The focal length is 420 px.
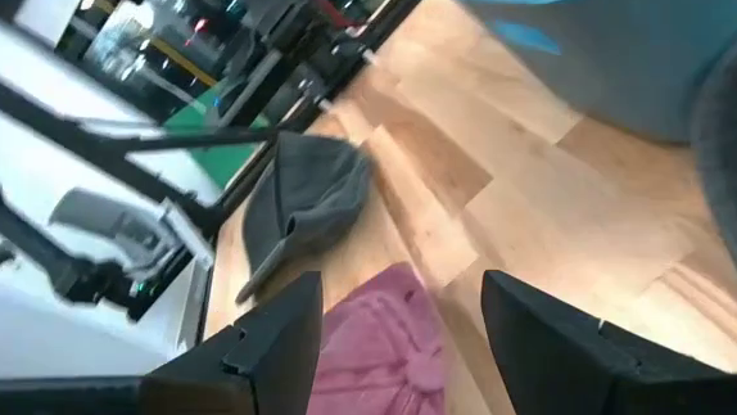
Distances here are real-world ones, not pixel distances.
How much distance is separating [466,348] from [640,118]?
15.8cm

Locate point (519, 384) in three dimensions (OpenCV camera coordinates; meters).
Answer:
(0.031, 0.037, 0.085)

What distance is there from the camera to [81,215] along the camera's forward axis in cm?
281.3

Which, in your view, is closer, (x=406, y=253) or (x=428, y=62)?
(x=406, y=253)

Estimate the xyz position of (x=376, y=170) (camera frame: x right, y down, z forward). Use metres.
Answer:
(0.009, -0.041, 0.458)

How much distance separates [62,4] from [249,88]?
318.2cm

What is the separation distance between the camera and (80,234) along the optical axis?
2.98 meters

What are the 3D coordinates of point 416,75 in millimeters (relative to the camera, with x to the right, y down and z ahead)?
(60, -164, 520)

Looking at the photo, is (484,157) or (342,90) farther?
(342,90)

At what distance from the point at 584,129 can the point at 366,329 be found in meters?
0.20

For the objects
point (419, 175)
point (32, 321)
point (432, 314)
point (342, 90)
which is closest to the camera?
point (432, 314)

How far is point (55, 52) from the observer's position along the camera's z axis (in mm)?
3195

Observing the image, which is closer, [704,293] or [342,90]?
[704,293]

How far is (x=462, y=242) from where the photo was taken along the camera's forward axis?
11.89 inches

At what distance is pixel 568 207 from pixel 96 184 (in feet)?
11.26

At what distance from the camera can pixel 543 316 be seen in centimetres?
7.6

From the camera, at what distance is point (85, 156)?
0.67 meters

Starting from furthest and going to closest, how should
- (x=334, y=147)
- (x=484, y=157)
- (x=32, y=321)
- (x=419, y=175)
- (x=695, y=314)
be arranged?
1. (x=32, y=321)
2. (x=334, y=147)
3. (x=419, y=175)
4. (x=484, y=157)
5. (x=695, y=314)

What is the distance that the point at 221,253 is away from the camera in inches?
27.33

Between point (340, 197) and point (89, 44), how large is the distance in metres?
3.76

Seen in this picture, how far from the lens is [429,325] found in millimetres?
215

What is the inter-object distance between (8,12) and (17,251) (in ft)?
11.66

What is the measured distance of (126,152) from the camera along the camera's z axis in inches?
27.21
